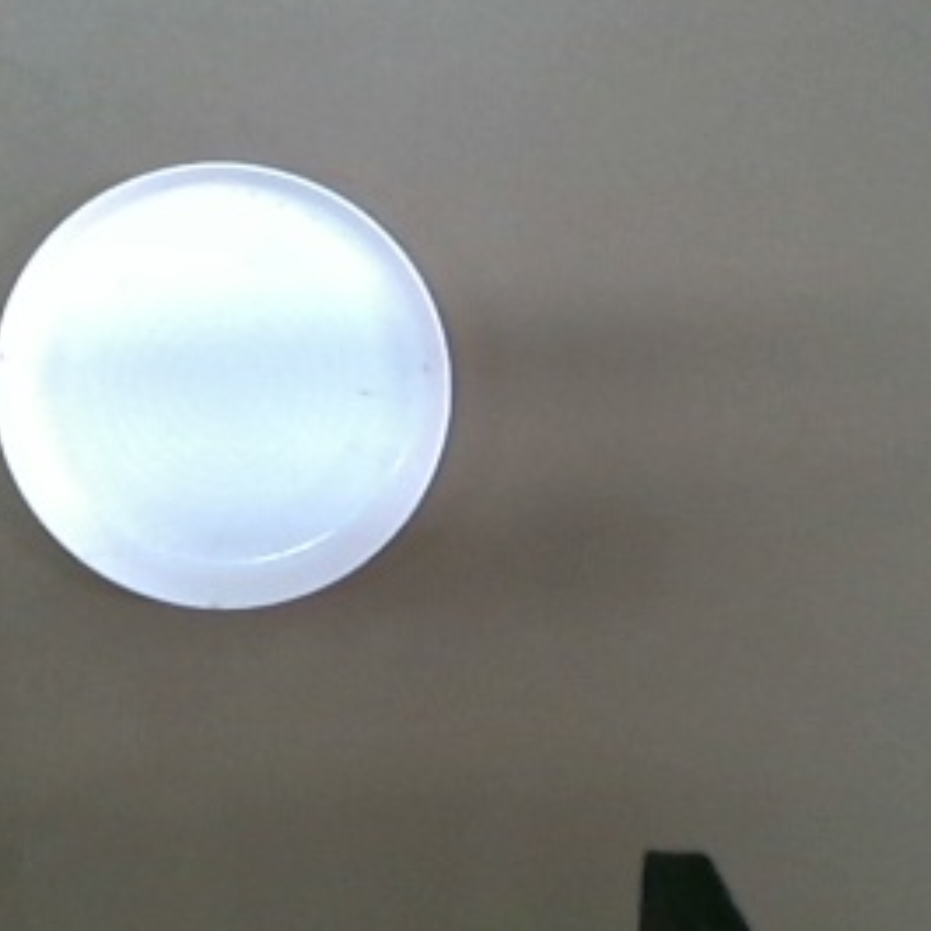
Looking at the empty pink plate, how wide is it? Reply in plain English.
That'd be about 7.3 in.
